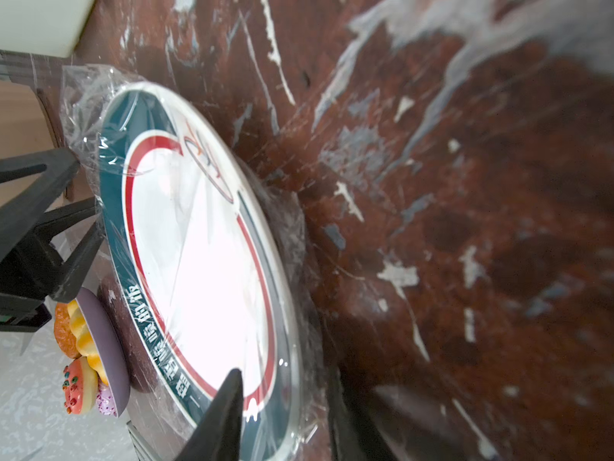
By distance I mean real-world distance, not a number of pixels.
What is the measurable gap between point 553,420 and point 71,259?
0.833ft

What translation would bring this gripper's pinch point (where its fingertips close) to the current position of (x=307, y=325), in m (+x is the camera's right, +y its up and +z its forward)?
(0.008, 0.018, 0.002)

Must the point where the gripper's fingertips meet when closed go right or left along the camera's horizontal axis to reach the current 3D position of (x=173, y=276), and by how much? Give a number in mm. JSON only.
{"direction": "left", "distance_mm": 75}

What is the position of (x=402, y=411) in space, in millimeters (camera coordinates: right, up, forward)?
(29, -52, 83)

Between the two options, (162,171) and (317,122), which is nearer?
(317,122)

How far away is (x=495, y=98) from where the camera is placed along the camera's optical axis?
5.3 cm

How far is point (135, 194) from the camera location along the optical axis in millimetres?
151

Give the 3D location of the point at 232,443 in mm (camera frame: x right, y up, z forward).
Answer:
(-22, -58, 73)

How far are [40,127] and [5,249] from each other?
0.888ft

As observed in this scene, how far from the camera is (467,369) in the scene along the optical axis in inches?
2.69

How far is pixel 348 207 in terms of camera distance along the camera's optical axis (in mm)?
77

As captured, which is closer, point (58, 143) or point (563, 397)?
point (563, 397)

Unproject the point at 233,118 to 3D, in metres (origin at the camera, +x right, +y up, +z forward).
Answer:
(-0.029, 0.040, 0.098)

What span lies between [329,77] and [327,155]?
0.02m

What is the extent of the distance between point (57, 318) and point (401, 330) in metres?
0.49

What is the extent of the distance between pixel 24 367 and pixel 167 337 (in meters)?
0.50

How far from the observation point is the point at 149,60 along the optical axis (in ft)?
0.41

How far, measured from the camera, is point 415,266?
0.07 meters

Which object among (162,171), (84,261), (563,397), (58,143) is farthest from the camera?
(58,143)

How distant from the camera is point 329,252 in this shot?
8.5 cm

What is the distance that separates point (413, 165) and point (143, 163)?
0.14 metres

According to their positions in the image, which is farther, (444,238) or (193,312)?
(193,312)

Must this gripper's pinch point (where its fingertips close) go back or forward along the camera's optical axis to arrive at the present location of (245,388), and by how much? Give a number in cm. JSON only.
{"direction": "forward", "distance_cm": 2.8}

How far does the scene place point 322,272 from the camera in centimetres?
8.9

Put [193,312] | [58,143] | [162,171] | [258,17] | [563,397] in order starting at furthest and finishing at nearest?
[58,143], [193,312], [162,171], [258,17], [563,397]

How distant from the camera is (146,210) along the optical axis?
0.494ft

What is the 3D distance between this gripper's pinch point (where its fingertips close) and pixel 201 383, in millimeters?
97
